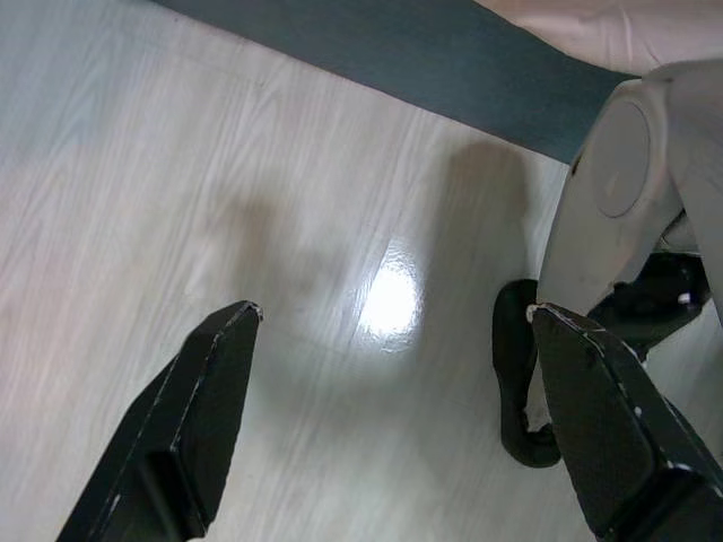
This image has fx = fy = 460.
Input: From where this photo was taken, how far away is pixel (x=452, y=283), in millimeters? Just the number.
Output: 543
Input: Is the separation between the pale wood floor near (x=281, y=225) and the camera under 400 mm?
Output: No
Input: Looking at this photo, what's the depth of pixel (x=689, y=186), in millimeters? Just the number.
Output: 201
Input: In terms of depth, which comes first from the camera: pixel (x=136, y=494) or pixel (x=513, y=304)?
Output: pixel (x=136, y=494)
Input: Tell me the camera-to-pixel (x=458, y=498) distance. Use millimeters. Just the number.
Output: 528
